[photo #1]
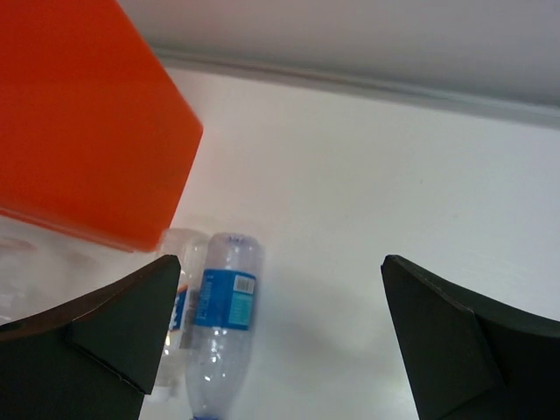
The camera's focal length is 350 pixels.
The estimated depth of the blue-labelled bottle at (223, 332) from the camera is 368 mm.
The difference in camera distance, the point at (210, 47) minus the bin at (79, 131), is 249 mm.
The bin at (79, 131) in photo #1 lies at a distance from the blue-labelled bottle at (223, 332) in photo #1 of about 249 mm.
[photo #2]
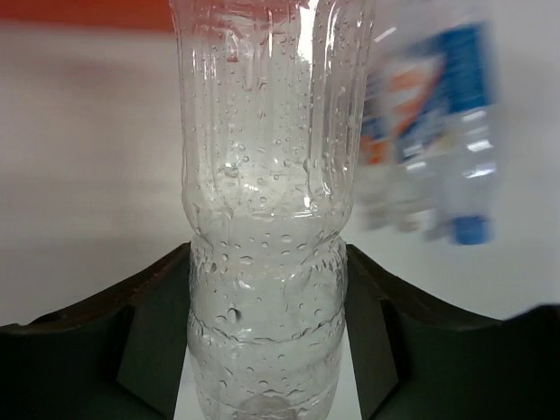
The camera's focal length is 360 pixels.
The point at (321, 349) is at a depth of 128 mm.
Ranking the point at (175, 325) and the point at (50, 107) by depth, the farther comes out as the point at (50, 107).
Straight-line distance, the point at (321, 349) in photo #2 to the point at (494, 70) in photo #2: 391 mm.
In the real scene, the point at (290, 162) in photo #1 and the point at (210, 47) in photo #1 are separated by 268 mm, point to point.
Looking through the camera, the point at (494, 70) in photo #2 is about 380 mm away.
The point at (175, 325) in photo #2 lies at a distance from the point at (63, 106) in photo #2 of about 172 mm.
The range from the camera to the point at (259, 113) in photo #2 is 112 mm.
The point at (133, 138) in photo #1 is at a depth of 398 mm.
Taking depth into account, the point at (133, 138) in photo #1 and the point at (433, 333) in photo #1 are 391 mm apart.
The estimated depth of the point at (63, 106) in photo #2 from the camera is 215 mm.
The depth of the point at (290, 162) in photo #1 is 482 mm.
